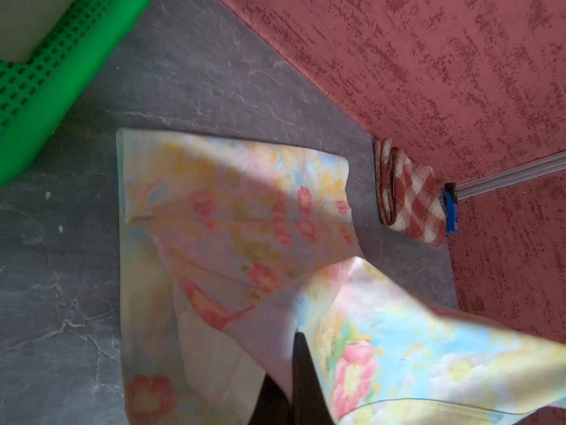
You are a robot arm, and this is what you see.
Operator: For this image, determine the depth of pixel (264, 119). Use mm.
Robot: I'd estimate 389 millimetres.
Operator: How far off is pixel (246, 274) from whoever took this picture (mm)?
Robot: Somewhere near 281 millimetres.
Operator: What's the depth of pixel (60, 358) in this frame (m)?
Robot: Close to 0.19 metres.
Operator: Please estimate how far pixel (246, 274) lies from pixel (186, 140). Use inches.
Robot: The distance is about 6 inches.
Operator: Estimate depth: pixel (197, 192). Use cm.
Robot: 29 centimetres.
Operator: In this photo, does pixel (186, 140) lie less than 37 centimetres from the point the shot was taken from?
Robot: Yes.
